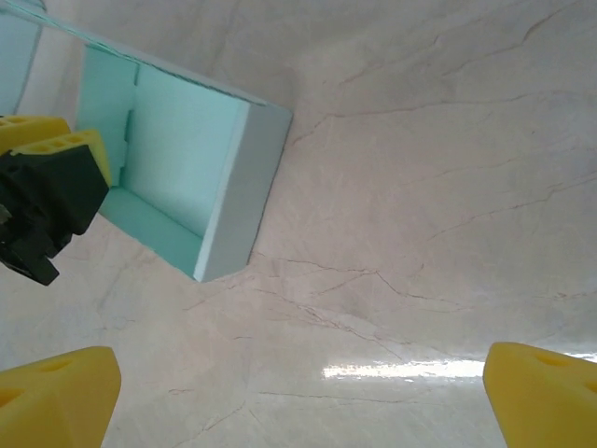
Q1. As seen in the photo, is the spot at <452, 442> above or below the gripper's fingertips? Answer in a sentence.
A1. The spot at <452, 442> appears below the gripper's fingertips in the photo.

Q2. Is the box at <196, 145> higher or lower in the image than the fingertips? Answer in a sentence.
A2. In the image, the box at <196, 145> appears higher than the fingertips.

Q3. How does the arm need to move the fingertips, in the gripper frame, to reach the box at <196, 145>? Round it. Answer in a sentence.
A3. Head 3 inches left, 0 inches up and 7 inches forward.

